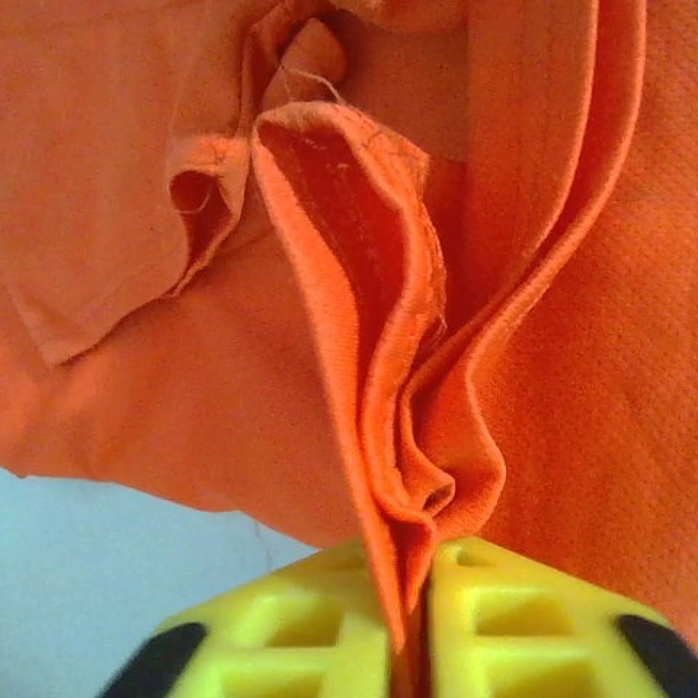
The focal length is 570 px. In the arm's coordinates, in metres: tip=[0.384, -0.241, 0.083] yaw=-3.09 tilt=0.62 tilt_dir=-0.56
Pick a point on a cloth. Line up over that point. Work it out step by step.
Cloth: pixel (525, 291)
Going straight down, the gripper lands at: (509, 481)
Gap right in the image ~ 0.008 m
Gap up in the image ~ 0.044 m
Image right, in the arm's axes = (cos(yaw), sin(yaw)) = (cos(-3.09), sin(-3.09)) = (-0.999, -0.052)
Image up, in the arm's axes = (-sin(yaw), cos(yaw)) = (0.052, -0.999)
Move = gap right * image right + gap up * image up = 0.008 * (-0.999, -0.052) + 0.044 * (0.052, -0.999) = (-0.006, -0.044) m
Target = tip + move = (0.384, -0.241) + (-0.006, -0.044) = (0.378, -0.285) m
Distance to move = sqrt((-0.006)**2 + (-0.044)**2) = 0.044 m
Lined up to begin with (within 0.02 m)? 0.044 >= 0.02, so no
